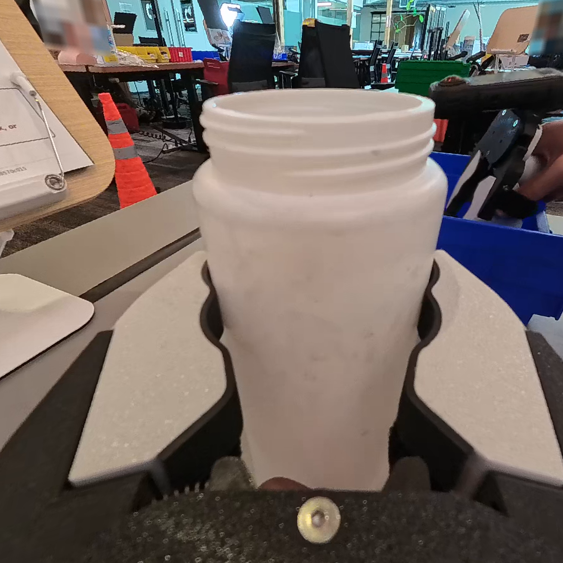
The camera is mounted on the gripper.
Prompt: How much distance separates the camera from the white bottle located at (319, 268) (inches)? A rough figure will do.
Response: 3

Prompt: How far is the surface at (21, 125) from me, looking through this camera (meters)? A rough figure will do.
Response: 0.28

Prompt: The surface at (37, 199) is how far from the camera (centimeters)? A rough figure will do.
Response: 26

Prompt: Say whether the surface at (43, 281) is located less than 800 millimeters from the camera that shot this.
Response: yes

